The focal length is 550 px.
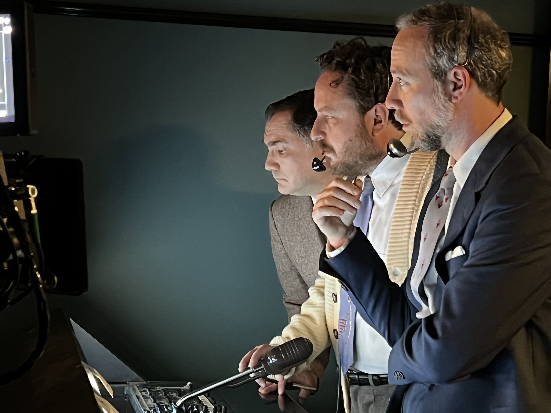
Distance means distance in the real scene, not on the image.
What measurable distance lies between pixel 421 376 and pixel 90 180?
3.87 ft

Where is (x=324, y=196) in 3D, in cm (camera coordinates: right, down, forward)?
(10, -2, 107)

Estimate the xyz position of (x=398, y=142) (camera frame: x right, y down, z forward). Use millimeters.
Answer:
(254, -133, 1130)

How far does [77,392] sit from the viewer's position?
524 mm

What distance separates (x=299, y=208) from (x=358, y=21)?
665 millimetres

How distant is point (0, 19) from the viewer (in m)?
1.05

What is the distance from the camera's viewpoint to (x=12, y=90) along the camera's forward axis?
1069mm

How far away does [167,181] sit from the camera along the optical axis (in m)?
1.72

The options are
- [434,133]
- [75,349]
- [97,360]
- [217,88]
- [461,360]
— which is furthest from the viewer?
[217,88]

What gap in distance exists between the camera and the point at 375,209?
1326 millimetres

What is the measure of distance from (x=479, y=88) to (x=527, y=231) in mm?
271

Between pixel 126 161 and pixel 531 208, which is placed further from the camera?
pixel 126 161

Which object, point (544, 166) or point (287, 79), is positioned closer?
point (544, 166)

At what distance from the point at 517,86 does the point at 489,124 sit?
1.27 m

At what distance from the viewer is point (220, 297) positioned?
1.80 metres

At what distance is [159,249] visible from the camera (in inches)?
68.2

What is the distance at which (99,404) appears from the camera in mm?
582

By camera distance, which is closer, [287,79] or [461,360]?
[461,360]

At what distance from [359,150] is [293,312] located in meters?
0.59

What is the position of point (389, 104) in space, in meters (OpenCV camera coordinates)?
(0.21, -0.19, 1.03)

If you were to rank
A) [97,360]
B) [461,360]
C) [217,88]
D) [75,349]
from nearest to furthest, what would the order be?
1. [75,349]
2. [461,360]
3. [97,360]
4. [217,88]

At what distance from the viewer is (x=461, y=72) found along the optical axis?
900mm

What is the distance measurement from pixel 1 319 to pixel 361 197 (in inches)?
34.8
